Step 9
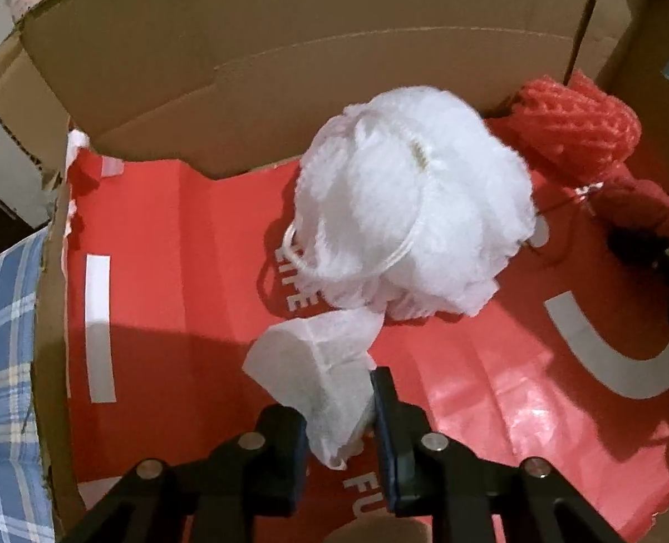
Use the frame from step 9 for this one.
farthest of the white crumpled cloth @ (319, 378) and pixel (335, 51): Pixel (335, 51).
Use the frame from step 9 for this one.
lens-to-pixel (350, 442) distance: 100 mm.
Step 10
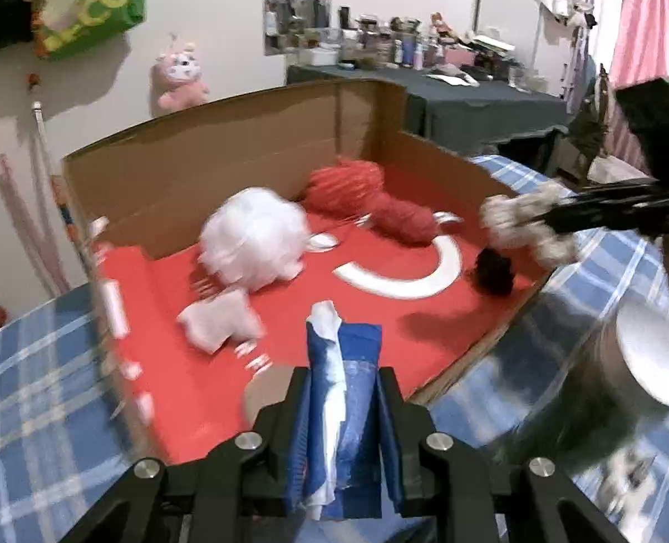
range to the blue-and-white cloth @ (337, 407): 104 mm.
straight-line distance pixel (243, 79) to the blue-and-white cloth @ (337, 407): 1266 mm.
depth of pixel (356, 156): 401 mm.
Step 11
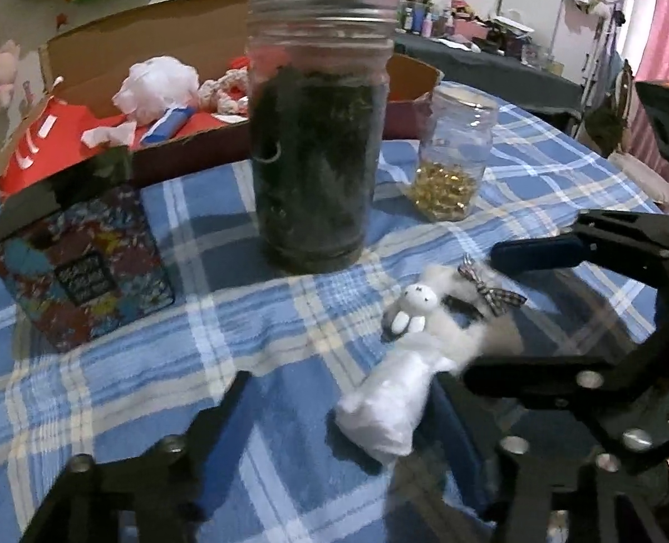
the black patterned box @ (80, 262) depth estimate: 104 mm.
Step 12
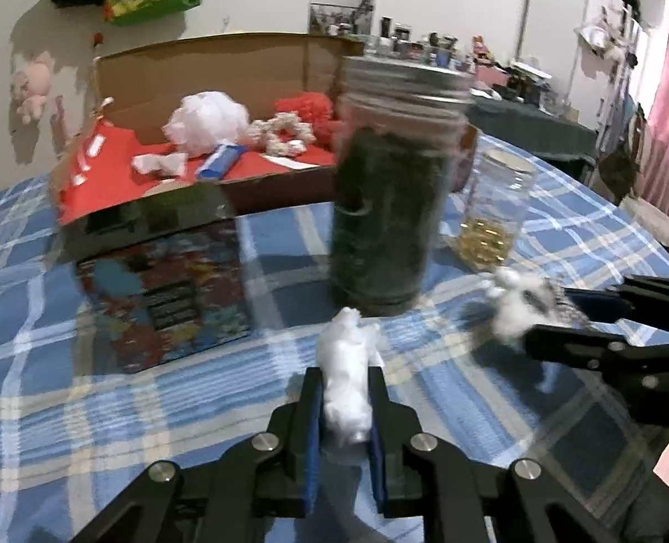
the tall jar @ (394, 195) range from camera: 139 mm.
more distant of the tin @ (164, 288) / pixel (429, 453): The tin @ (164, 288).
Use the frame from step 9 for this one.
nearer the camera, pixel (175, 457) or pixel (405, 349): Pixel (175, 457).
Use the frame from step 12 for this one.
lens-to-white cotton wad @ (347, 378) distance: 101 mm.
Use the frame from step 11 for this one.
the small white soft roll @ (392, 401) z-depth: 99 mm.
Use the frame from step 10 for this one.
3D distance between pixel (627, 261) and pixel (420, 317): 341 mm.
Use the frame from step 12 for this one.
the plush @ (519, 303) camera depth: 154 mm.
